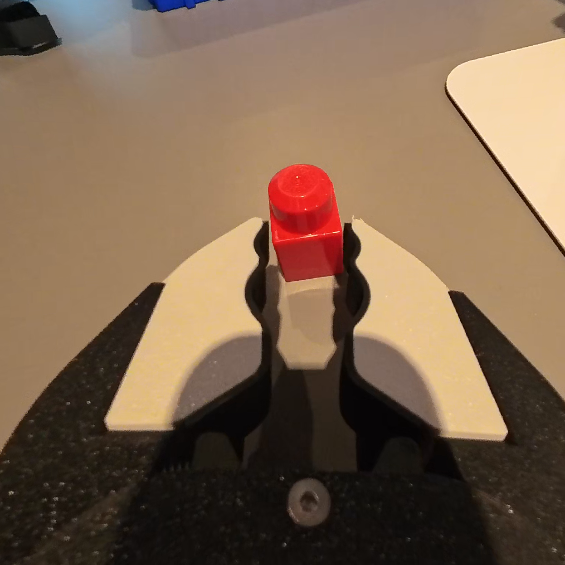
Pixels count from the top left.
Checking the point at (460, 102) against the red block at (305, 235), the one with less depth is the red block at (305, 235).
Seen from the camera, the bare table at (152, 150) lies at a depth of 25.5 cm.
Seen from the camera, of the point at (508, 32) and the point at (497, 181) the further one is the point at (508, 32).
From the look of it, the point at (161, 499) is 5.4 cm from the camera.
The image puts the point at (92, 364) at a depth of 7.7 cm.
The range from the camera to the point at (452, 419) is 6.6 cm.
